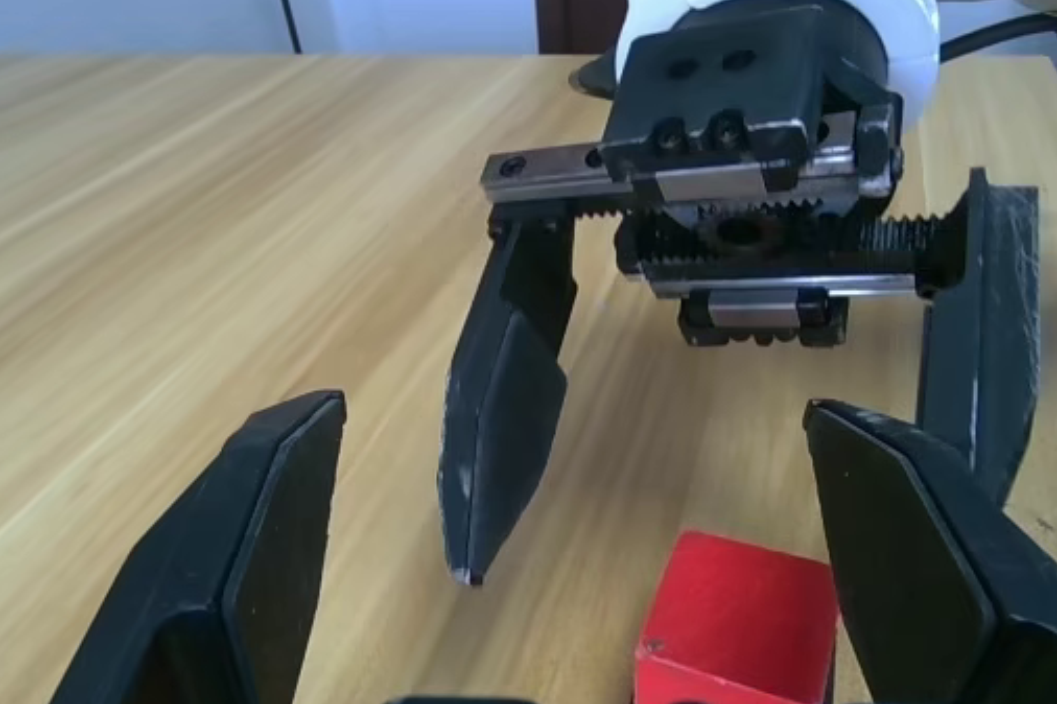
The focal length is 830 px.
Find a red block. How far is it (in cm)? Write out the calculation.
Location: (742, 619)
Edge pixels: (644, 632), (825, 672)
Apparent size = √((825 - 644)² + (672 - 632)²) = 185 px
Real size ≈ 4.0 cm
Depth = focal length × real size / apparent size = 830 × 4.0 / 185 = 17.9 cm
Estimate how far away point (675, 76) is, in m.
0.160
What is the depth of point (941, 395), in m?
0.127
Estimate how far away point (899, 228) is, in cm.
16.5
